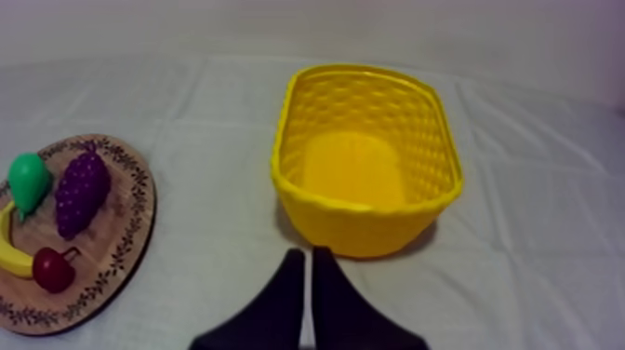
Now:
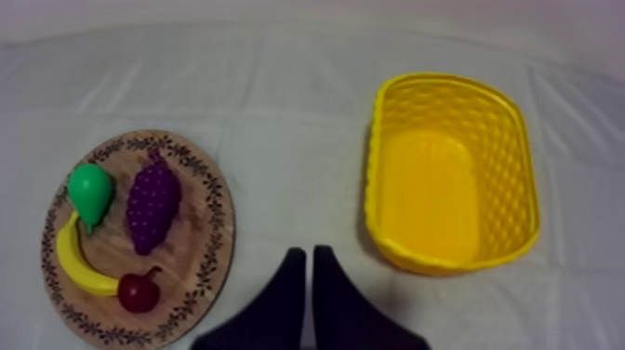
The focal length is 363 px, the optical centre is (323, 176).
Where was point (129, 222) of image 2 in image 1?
[57, 203]
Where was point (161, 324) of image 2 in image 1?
[70, 304]
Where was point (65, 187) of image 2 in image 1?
[7, 182]
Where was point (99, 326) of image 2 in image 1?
[11, 307]
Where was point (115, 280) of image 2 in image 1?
[34, 258]
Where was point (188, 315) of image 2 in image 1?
[97, 294]
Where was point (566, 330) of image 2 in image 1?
[527, 316]
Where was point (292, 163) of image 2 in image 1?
[216, 161]
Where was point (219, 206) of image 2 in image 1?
[143, 194]
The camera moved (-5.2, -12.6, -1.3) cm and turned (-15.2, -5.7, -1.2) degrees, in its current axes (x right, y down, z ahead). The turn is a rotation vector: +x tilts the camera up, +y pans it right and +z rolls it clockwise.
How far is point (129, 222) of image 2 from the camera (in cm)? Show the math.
In image 1: (57, 203)
Lens distortion: too large to triangulate
Depth ≈ 38.8 cm
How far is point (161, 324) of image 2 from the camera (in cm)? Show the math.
In image 1: (70, 304)
Lens distortion: too large to triangulate
Depth ≈ 36.2 cm
